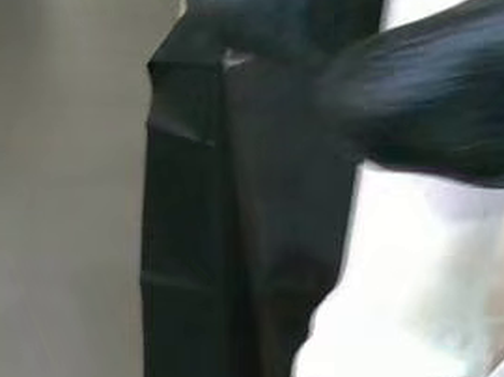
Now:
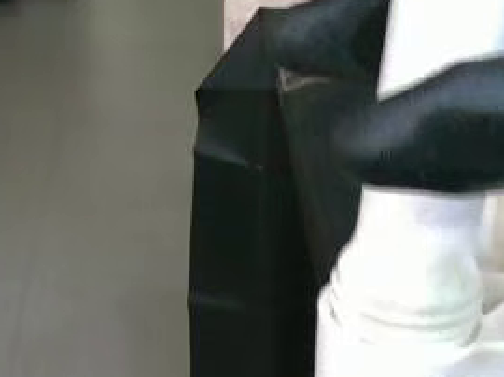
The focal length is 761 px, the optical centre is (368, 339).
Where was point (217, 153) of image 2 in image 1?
[170, 127]
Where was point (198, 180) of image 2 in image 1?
[151, 153]
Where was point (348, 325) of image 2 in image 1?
moved
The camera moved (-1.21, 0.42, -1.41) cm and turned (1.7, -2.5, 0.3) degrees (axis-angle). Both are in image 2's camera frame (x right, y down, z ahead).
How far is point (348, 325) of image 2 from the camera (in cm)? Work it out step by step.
Match in image 1: it moved, so can't triangulate
Estimated depth ≈ 24.3 cm
